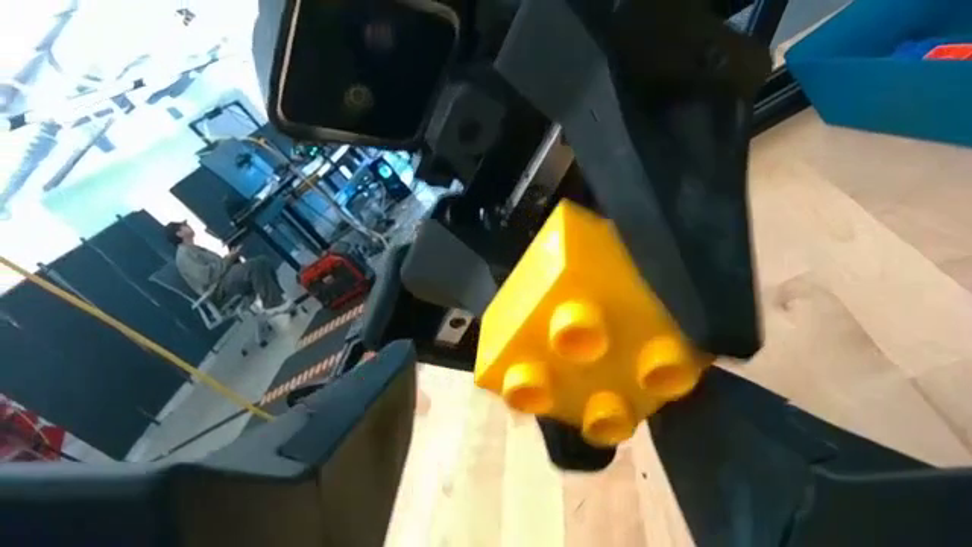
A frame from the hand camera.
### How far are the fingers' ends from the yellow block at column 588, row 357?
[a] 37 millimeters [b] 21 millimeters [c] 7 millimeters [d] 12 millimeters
a

